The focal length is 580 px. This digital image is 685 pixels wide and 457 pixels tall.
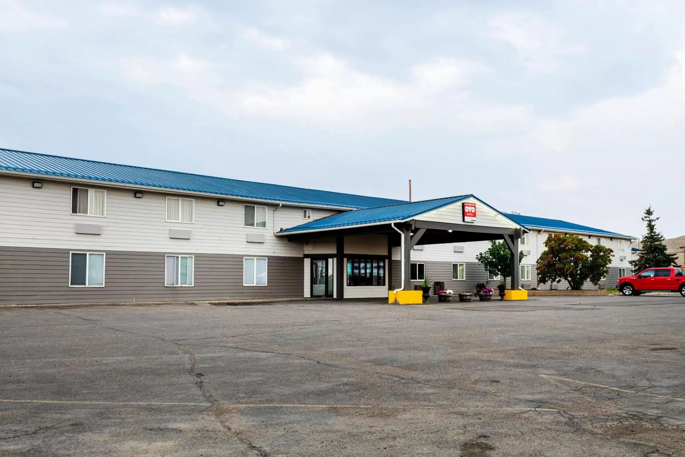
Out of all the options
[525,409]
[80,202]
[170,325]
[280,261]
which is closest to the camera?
[525,409]

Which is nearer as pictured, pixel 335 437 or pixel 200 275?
pixel 335 437

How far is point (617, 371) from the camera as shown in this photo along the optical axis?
7.96 meters

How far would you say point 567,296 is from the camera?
109ft

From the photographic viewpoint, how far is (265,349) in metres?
10.1

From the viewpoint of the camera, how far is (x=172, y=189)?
78.3ft

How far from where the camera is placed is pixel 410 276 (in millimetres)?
26391

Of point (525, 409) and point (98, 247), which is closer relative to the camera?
point (525, 409)

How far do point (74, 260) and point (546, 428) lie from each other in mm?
20648

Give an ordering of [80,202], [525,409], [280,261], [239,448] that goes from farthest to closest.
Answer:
[280,261]
[80,202]
[525,409]
[239,448]

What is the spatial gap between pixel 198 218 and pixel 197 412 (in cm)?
2014

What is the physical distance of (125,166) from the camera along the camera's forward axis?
27.0 meters

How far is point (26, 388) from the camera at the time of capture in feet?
22.4

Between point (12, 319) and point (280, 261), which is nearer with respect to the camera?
point (12, 319)

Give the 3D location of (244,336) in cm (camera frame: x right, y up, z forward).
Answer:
(-200, -222, 1183)

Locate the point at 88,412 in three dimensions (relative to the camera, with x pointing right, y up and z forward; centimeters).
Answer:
(-250, -181, 568)

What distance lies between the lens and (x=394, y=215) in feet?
78.6

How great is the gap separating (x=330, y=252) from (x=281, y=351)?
19.2m

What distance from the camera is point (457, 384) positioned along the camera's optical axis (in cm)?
709

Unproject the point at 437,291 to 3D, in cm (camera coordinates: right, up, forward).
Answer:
(566, -375, 3425)

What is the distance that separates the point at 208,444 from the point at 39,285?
1918 cm

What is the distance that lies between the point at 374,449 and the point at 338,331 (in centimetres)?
849

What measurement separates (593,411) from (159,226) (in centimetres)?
2093
